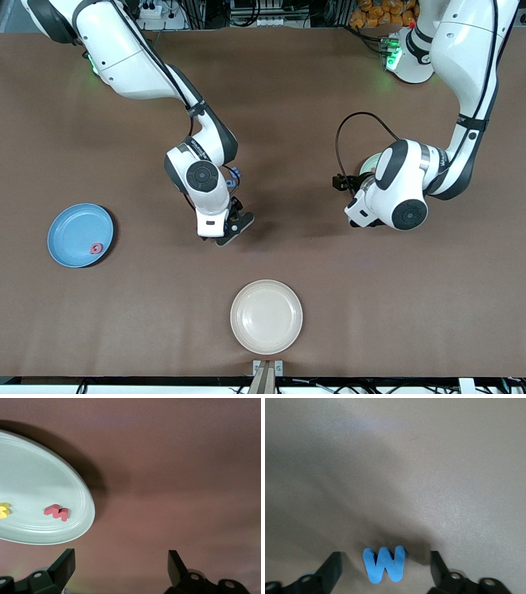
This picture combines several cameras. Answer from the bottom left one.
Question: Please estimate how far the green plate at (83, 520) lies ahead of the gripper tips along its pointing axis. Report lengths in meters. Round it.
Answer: 0.08 meters forward.

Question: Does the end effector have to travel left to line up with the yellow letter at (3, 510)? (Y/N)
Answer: Y

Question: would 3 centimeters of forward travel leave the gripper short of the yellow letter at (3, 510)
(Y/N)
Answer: Y

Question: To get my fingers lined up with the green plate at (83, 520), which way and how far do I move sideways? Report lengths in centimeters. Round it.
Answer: Approximately 6 centimeters to the left.

